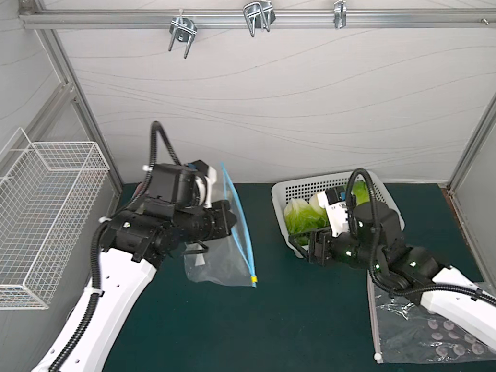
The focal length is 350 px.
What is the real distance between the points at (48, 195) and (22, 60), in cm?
31.6
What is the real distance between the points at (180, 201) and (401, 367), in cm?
67.0
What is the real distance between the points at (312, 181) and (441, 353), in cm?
59.0
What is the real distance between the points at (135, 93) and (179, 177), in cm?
59.5
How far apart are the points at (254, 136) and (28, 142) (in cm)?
59.9
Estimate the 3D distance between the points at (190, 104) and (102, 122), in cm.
28.2
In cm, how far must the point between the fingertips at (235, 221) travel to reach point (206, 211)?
10.8
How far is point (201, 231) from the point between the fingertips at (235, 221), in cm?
13.6
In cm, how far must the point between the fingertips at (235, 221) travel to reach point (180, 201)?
19.9
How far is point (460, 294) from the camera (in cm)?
49.8
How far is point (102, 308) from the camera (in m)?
0.430
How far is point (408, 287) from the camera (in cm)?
53.8
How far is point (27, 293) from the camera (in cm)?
55.8
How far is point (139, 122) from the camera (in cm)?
105.9
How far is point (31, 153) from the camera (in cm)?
77.0
